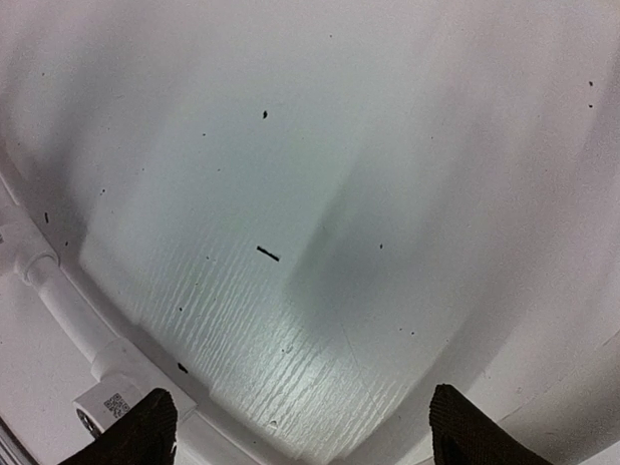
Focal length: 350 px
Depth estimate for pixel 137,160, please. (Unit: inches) about 7.9 in
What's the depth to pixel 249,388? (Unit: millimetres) about 180 mm
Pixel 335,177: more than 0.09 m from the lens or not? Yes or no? yes
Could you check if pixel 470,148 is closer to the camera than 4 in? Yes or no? no
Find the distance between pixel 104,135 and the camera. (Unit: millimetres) about 208 mm
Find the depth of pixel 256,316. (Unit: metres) about 0.180 m
